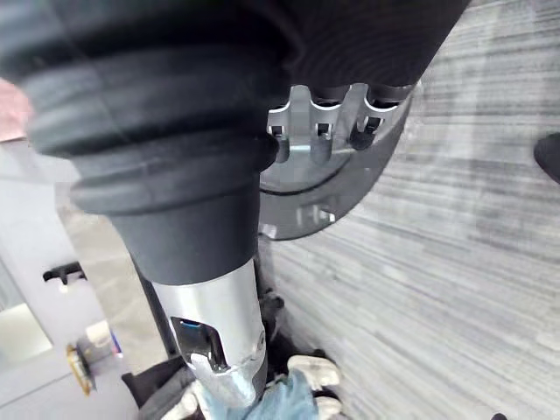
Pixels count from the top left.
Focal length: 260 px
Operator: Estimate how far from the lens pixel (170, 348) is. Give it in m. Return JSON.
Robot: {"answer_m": 1.090}
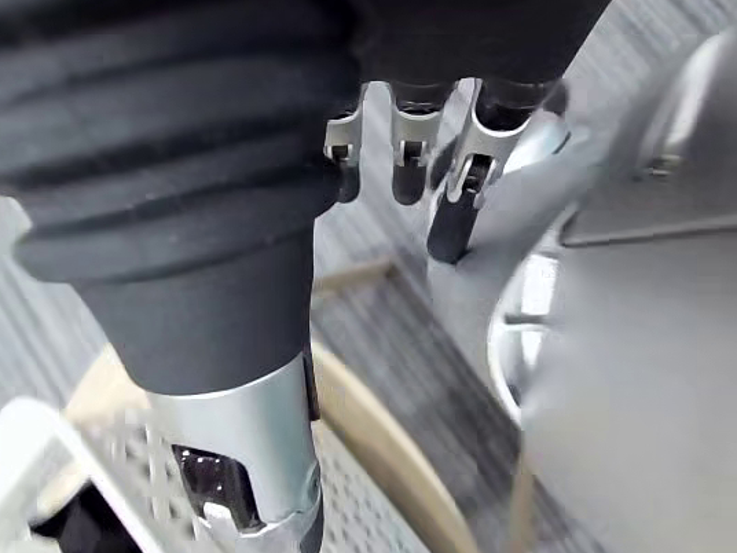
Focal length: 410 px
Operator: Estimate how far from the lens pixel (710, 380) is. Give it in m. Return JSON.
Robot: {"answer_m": 0.058}
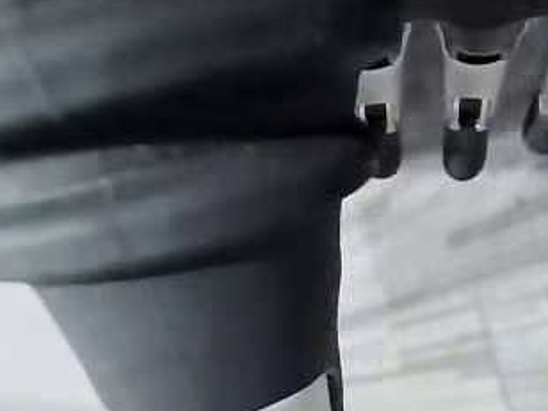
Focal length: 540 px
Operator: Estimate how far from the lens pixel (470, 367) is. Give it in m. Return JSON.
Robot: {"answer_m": 0.760}
